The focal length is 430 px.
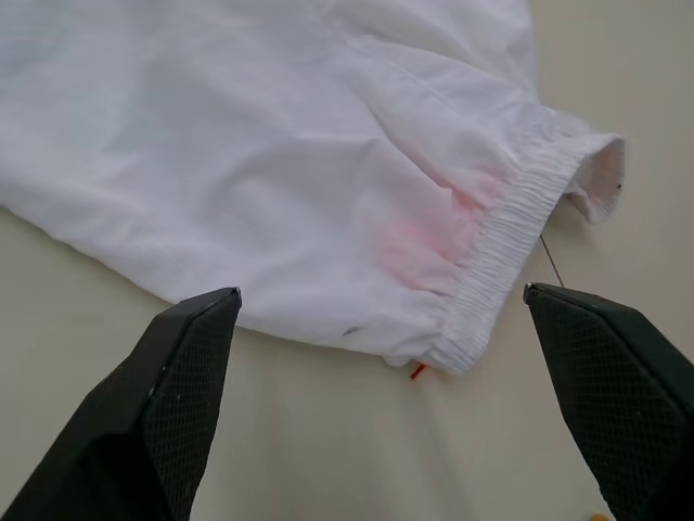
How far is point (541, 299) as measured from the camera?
0.315 feet

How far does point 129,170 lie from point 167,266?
58 millimetres

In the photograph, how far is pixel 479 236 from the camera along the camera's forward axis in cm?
24.1

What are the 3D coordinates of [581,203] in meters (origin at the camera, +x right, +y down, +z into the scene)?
(0.169, -0.040, 0.298)

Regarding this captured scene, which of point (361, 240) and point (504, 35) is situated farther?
point (504, 35)

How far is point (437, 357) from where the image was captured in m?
0.21

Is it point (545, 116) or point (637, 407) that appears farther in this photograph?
point (545, 116)

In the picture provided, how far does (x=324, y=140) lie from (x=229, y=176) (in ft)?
0.18

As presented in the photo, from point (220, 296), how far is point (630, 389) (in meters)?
0.08

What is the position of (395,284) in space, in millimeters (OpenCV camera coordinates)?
(28, 13, 223)

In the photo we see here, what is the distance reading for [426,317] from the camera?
21.3cm

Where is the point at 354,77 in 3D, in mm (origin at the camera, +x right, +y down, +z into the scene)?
(8, -118, 276)

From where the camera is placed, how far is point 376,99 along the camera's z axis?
0.27 m

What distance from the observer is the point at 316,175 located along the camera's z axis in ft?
0.75

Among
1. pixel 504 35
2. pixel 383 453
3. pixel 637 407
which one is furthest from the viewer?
pixel 504 35

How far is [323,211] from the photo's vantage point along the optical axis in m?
0.23

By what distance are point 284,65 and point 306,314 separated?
0.547 ft

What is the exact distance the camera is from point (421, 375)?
0.23m

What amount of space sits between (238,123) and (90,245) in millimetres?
102

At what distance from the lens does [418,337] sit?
0.21m

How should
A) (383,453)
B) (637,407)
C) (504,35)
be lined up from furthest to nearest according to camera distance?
(504,35), (383,453), (637,407)

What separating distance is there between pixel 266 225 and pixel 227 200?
0.02 meters

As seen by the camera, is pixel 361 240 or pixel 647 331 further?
pixel 361 240
